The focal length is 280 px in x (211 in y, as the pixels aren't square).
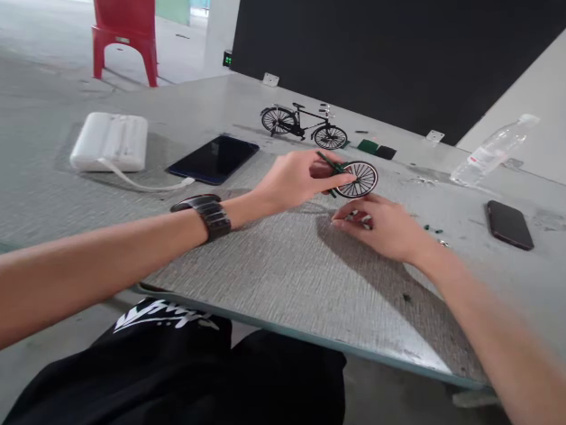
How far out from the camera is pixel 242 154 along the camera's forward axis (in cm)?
47.2

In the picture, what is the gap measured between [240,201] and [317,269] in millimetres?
131

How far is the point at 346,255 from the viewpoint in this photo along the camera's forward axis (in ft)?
1.14

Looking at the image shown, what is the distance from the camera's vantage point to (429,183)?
549 mm

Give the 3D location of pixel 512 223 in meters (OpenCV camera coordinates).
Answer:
(0.431, 0.032, 0.468)

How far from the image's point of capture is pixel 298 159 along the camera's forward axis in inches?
12.35

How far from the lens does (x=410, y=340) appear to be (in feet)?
0.90

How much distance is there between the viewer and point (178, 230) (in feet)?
0.89

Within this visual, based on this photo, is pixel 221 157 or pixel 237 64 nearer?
pixel 221 157

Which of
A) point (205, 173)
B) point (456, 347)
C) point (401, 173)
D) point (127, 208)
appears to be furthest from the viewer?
point (401, 173)

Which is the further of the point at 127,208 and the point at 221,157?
the point at 221,157

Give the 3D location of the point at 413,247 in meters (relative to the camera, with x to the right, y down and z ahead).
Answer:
(0.140, 0.050, 0.290)

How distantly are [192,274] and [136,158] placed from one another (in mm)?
209

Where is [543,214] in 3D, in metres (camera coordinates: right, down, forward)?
(0.615, 0.013, 0.569)

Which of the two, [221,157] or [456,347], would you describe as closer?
[456,347]

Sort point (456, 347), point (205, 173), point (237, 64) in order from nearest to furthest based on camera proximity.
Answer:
1. point (456, 347)
2. point (205, 173)
3. point (237, 64)

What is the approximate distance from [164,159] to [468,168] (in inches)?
23.35

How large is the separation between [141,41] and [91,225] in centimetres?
252.9

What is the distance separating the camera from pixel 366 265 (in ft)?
1.12

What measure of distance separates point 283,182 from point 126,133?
0.823 feet

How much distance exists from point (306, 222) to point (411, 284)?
0.16 metres

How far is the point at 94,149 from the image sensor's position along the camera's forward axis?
0.37 m

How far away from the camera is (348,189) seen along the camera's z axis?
14.08 inches
